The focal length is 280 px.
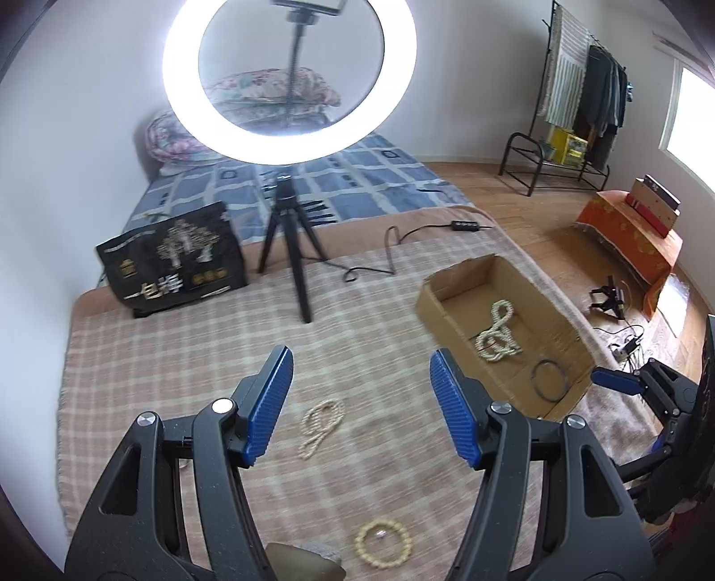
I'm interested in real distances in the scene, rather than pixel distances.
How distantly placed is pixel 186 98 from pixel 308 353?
33.6 cm

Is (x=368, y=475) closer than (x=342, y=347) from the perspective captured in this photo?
Yes

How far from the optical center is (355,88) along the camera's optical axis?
4.159 ft

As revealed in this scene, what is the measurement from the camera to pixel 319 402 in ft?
0.990

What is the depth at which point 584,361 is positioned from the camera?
290 mm

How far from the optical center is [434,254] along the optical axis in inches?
19.94

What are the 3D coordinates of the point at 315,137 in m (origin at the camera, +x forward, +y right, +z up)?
(0.273, -0.048, 0.160)

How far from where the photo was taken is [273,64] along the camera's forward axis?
1.009m

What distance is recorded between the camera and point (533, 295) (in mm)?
373

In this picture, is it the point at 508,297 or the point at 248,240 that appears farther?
the point at 248,240

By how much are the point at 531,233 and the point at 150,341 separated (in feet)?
5.086

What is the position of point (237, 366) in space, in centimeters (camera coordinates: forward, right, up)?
(32.6, -16.0, -11.1)

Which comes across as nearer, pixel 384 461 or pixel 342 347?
pixel 384 461

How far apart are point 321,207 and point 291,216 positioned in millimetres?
311

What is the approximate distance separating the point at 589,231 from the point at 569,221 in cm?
16.9

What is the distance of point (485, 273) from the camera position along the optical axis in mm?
440

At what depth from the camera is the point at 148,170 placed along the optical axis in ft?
2.500
